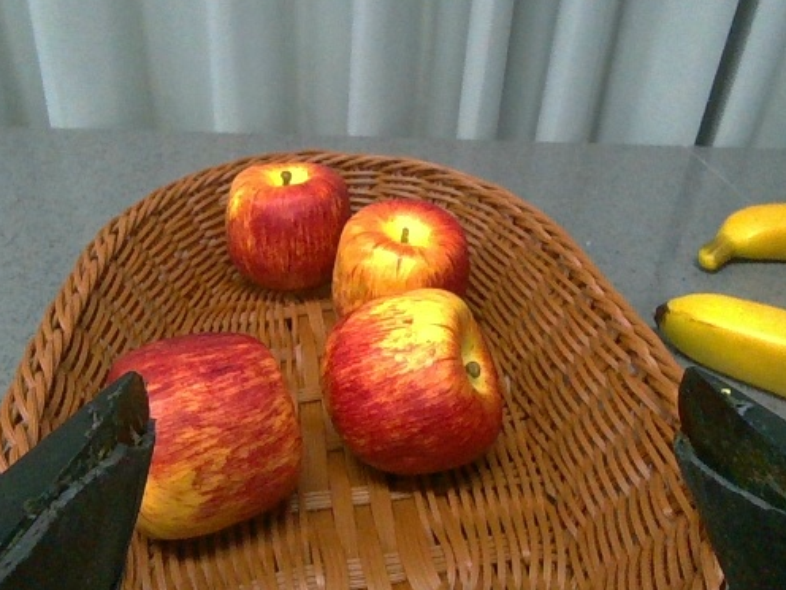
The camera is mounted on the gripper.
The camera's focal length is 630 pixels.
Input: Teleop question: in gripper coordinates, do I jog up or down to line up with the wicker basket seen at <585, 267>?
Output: down
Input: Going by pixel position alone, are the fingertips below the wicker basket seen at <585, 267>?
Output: yes
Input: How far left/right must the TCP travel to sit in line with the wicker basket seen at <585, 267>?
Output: right: 102 mm
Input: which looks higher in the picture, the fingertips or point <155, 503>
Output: the fingertips
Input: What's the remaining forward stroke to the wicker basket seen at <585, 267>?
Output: 169 mm
